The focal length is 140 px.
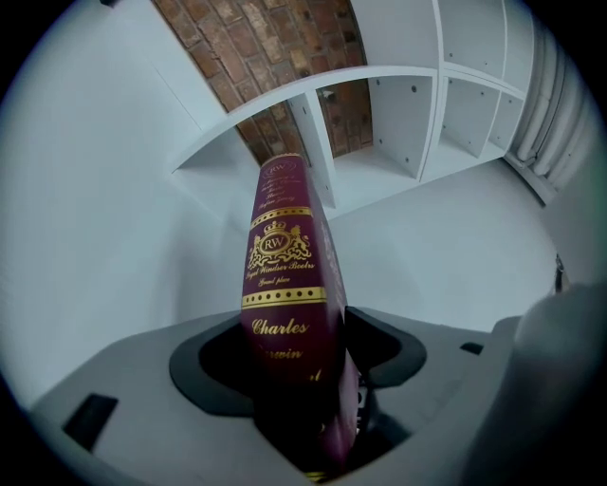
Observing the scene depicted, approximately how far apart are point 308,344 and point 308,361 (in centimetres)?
1.7

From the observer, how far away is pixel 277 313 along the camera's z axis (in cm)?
6.3

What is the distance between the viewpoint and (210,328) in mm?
65

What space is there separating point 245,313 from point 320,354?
4.9cm

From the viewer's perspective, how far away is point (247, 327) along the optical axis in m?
0.074

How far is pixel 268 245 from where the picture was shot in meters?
0.091

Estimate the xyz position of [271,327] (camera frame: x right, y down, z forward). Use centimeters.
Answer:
(-1.6, 4.5, 6.7)

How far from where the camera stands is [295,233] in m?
0.094

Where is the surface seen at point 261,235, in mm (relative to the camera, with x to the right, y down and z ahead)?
(-29, -4, 96)

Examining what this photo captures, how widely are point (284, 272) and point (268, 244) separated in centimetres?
2.3

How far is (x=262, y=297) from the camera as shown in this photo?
0.063 meters

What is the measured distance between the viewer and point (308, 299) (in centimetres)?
7.2

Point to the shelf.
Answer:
(417, 115)

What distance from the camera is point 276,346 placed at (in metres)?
0.063
